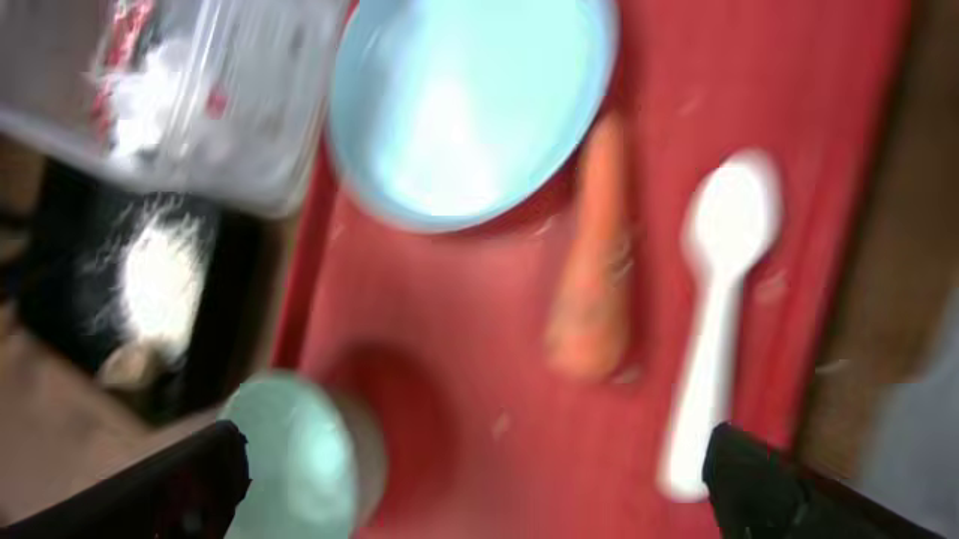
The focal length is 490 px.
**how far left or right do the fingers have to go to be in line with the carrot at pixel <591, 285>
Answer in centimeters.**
right by 5.6 centimeters

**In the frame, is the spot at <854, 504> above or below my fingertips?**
below

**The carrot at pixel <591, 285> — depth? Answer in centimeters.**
about 23.9 centimeters

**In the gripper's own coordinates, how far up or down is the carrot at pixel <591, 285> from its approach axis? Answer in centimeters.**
down by 3.5 centimeters

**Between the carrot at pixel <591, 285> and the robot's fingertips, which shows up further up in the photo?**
the carrot at pixel <591, 285>

